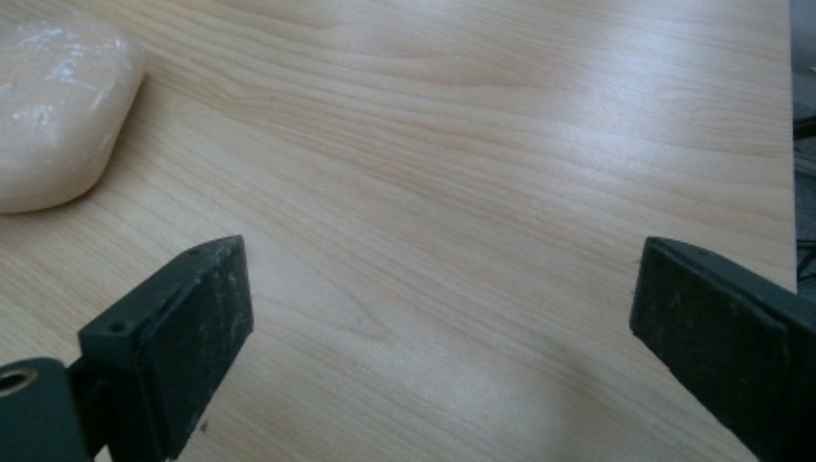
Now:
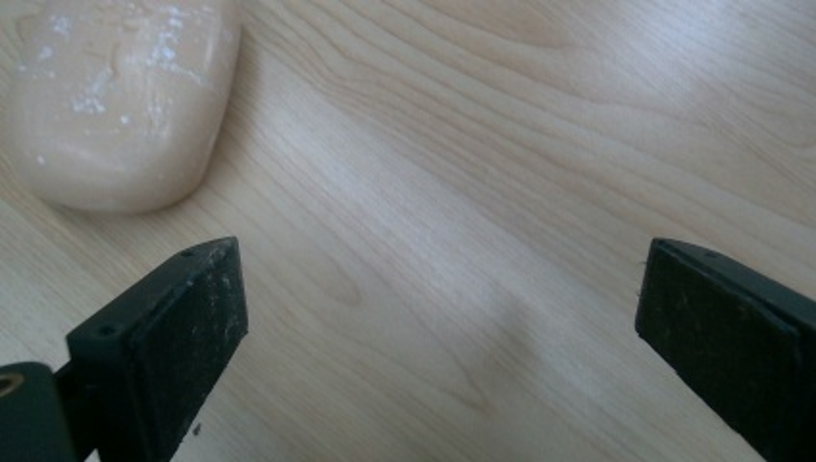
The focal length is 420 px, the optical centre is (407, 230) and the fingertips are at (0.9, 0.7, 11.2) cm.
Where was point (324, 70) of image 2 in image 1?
[223, 96]
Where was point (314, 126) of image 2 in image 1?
[214, 134]
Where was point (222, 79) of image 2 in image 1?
[119, 93]
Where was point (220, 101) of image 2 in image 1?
[117, 109]
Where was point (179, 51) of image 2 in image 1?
[78, 70]
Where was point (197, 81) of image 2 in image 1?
[92, 90]
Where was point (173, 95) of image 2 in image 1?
[67, 98]
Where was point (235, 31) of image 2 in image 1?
[136, 65]
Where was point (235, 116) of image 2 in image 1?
[139, 134]
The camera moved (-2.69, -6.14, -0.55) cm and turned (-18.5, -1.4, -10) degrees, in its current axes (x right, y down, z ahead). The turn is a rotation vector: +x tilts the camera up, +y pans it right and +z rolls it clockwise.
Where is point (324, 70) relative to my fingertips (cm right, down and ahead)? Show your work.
Match in image 1: (223, 96)
Lens distortion: small
Corrected for the turn = (223, 96) rotated by (18.5, 1.4, 10) degrees = (245, -112)
Shift in y = -112 - 70 = -182 px
Pixels from centre = -112 - 230 = -342 px
Depth = (focal length * move down - pixels from centre * move ahead) / shift = (420 * (-6.14) - (-342) * (-0.55)) / (-182) = (-2578.8 - 188.1) / (-182) = -2766.9 / (-182) = 15.2 cm
Right of the camera = (x - centre x) * depth / focal length = (324 - 407) * 15.2 / 420 = -3.0 cm
Down from the camera = (y - centre y) * depth / focal length = (70 - 230) * 15.2 / 420 = -5.8 cm
From the fingertips = (right, down, depth) - fingertips = (-3.0, -5.8, 15.2) - (0.9, 0.7, 11.2) = (-3.9, -6.5, 4.0) cm
Is that point where the fingertips would close? no
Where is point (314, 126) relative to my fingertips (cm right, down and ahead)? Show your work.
Match in image 1: (214, 134)
Lens distortion: small
Corrected for the turn = (214, 134) rotated by (18.5, 1.4, 10) degrees = (233, -62)
Shift in y = -62 - 126 = -188 px
Pixels from centre = -62 - 230 = -292 px
Depth = (focal length * move down - pixels from centre * move ahead) / shift = (420 * (-6.14) - (-292) * (-0.55)) / (-188) = (-2578.8 - 160.6) / (-188) = -2739.4 / (-188) = 14.6 cm
Right of the camera = (x - centre x) * depth / focal length = (314 - 407) * 14.6 / 420 = -3.2 cm
Down from the camera = (y - centre y) * depth / focal length = (126 - 230) * 14.6 / 420 = -3.6 cm
From the fingertips = (right, down, depth) - fingertips = (-3.2, -3.6, 14.6) - (0.9, 0.7, 11.2) = (-4.1, -4.3, 3.4) cm
Is that point where the fingertips would close? no
